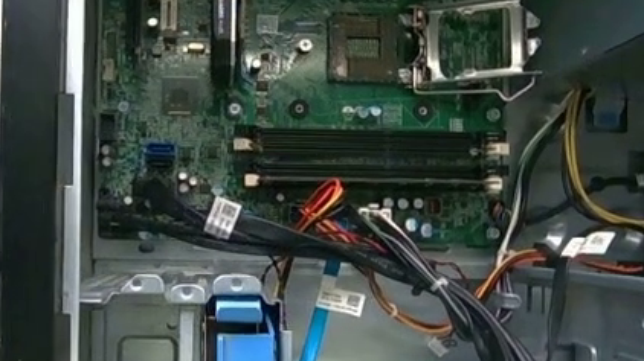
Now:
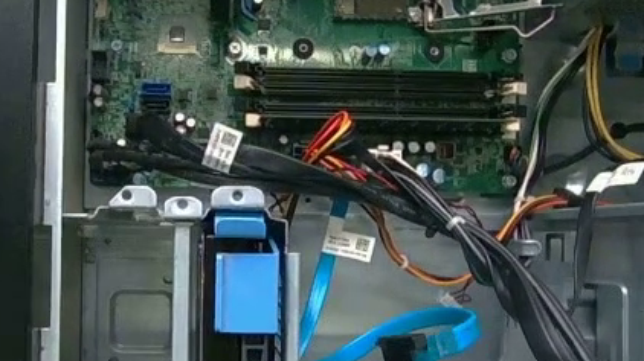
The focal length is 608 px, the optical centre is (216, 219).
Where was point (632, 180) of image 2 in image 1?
[601, 250]
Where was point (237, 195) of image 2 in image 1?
[236, 282]
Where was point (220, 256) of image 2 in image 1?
[221, 337]
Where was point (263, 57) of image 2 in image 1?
[261, 117]
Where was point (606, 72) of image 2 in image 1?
[585, 128]
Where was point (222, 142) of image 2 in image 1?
[222, 213]
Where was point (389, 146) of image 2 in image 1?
[380, 204]
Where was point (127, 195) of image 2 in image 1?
[137, 283]
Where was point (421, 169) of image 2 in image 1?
[410, 224]
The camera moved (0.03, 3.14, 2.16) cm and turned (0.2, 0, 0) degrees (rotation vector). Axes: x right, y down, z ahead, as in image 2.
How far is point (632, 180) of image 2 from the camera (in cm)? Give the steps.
Same point in image 1: (601, 250)
Lens distortion: too large to triangulate
Depth by eye ≈ 25.4 cm
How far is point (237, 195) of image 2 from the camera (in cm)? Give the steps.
Same point in image 1: (236, 282)
Lens distortion: small
Without the rotation = (236, 282) rotated by (-0.2, 0, 0) degrees = (236, 284)
Disparity in y = 284 - 195 = 89 px
Pixels from centre = 284 - 219 = 65 px
Depth = (focal length · move down - pixels from centre · move ahead) / disparity = (608 · 3.14 - 65 · 2.16) / 89 = (1909.12 - 140.4) / 89 = 1768.72 / 89 = 19.9 cm
